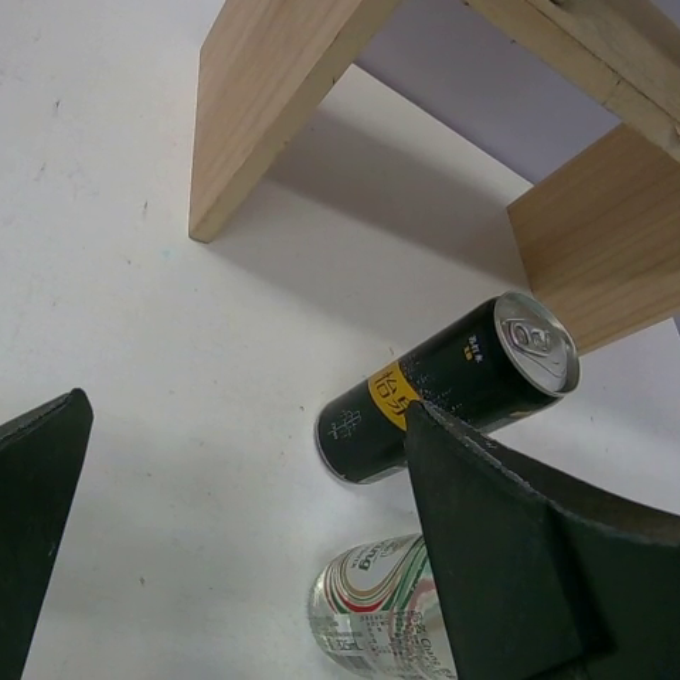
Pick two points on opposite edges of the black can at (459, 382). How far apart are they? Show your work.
Actual size ≈ 14.9 cm
Edges: (320, 452), (564, 330)
Size in pixels = sqrt((564 - 320)^2 + (452 - 330)^2) = 273 px
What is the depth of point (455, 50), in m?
0.57
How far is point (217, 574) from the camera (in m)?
0.28
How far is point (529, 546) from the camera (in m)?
0.08
